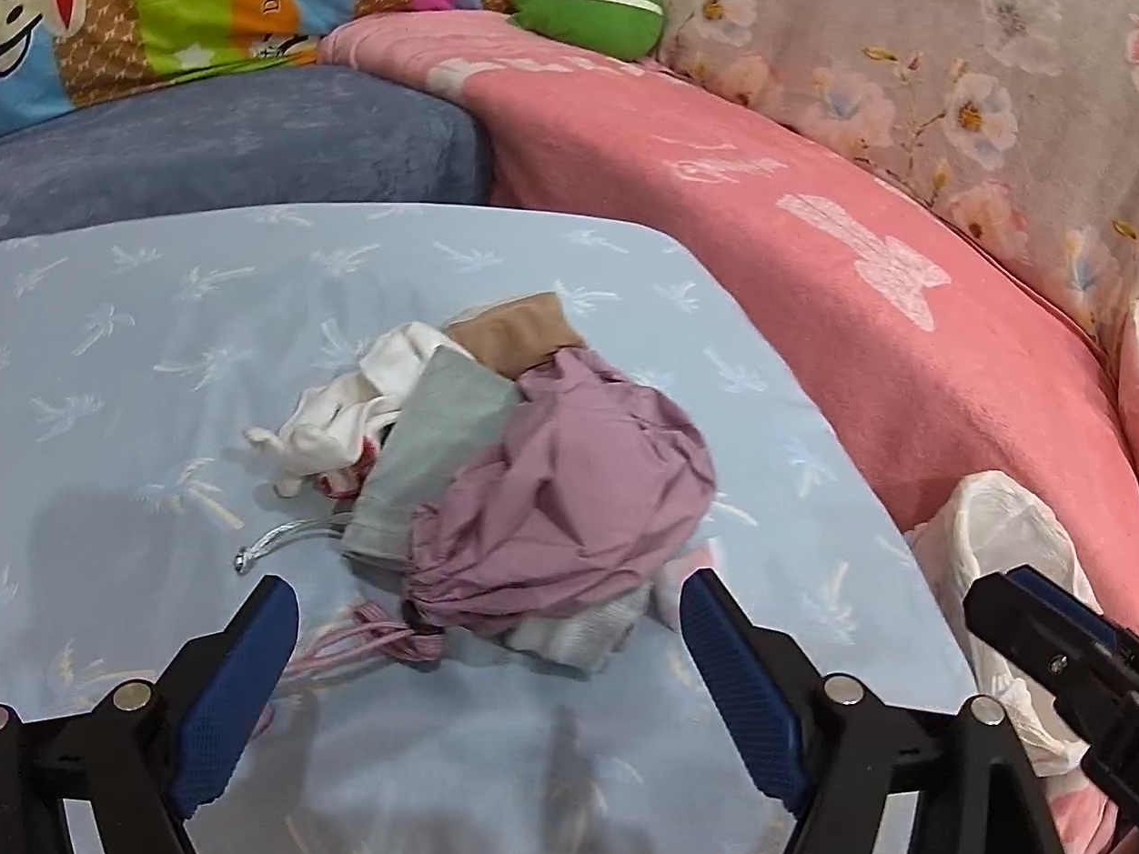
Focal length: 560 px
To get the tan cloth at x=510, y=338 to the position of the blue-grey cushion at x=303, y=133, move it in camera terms 23 centimeters left, 30 centimeters up and 31 centimeters forward.
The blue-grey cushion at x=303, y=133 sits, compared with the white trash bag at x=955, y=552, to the left in the photo.
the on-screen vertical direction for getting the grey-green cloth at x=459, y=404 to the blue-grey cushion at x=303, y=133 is up
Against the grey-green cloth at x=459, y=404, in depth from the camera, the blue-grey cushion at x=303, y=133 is farther.
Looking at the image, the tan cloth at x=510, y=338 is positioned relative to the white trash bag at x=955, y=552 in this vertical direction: up.
